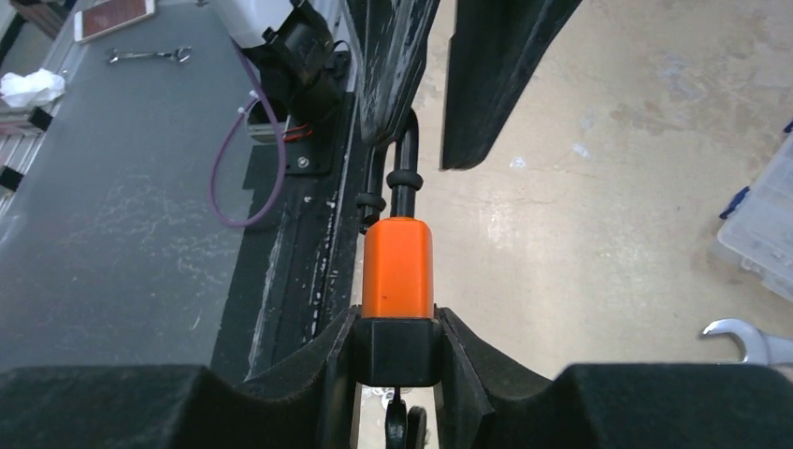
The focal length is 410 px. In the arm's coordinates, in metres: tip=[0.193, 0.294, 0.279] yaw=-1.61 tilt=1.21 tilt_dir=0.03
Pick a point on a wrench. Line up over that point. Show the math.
Wrench: at (767, 350)
Where the gripper would land: (397, 329)
Gap right in the picture: about 0.270 m
Gap up in the picture: about 0.024 m, after correcting for the viewing angle (in raw pixels, the point is below the landing spot)
Picture right, in the arm's axes = (cos(yaw), sin(yaw)) = (cos(-1.61), sin(-1.61)) = (-0.039, -0.999)
Picture up, in the arm's axes = (-sin(yaw), cos(yaw)) = (0.999, -0.039)
Move = gap right * picture right + gap up * picture up = 0.270 * (-0.039, -0.999) + 0.024 * (0.999, -0.039) = (0.013, -0.271) m
Goal = tip + move = (0.193, 0.294) + (0.013, -0.271) = (0.206, 0.023) m
Distance to move = sqrt(0.013^2 + (-0.271)^2) = 0.271 m
Lined up before moving (within 0.02 m)? 0.271 >= 0.02, so no
